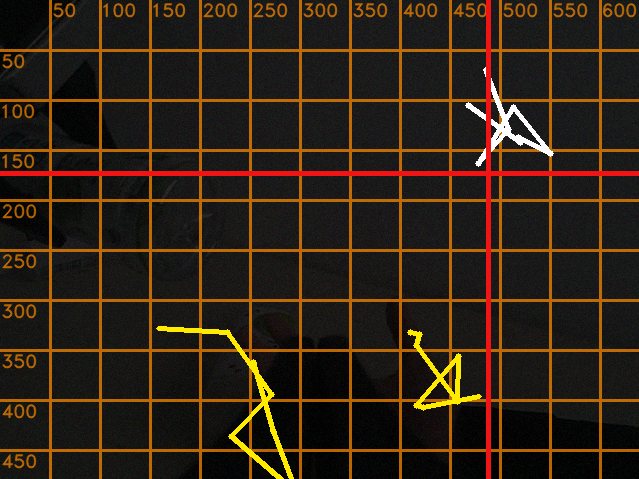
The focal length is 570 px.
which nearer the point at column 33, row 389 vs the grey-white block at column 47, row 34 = The grey-white block at column 47, row 34.
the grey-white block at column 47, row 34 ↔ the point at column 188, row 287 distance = 0.50 m.
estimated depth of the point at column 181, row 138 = 0.79 m.
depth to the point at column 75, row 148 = 0.25 m.
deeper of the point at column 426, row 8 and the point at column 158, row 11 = The point at column 158, row 11.
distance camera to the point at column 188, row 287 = 0.69 m.
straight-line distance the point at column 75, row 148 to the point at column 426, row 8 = 0.46 m.
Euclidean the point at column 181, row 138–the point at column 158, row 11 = 0.16 m.
